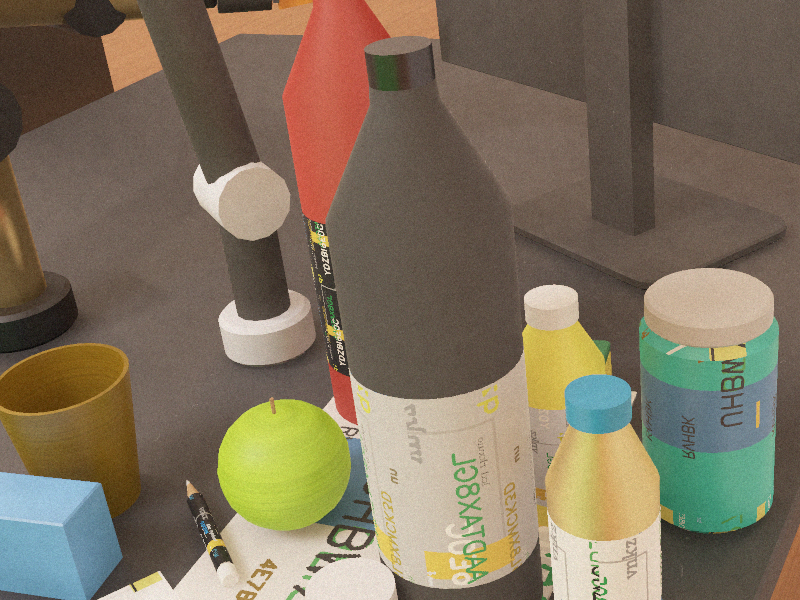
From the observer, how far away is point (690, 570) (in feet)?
2.11

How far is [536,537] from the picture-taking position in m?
0.61

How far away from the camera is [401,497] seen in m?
0.57

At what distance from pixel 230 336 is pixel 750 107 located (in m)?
0.44

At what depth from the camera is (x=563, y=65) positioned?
1054mm

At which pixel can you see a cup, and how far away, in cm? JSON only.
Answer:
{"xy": [81, 428], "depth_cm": 70.5}

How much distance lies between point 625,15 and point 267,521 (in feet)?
1.65

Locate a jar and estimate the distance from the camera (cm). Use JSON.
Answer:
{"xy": [710, 396], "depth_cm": 61.8}

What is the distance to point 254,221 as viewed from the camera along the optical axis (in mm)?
852

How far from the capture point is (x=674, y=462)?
0.65 meters

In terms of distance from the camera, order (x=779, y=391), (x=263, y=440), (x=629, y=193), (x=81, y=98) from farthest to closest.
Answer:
(x=81, y=98)
(x=629, y=193)
(x=779, y=391)
(x=263, y=440)

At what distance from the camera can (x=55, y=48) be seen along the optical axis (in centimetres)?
173.6

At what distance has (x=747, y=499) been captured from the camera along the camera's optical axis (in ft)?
2.14

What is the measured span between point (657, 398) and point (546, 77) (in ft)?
1.69

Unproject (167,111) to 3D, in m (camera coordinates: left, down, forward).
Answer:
(0.314, -0.255, 1.556)

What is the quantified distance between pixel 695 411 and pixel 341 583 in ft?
0.69

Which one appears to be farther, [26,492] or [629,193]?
[629,193]

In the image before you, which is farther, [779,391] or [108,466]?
[779,391]

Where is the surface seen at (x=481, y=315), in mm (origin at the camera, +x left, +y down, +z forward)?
(-37, 7, 525)
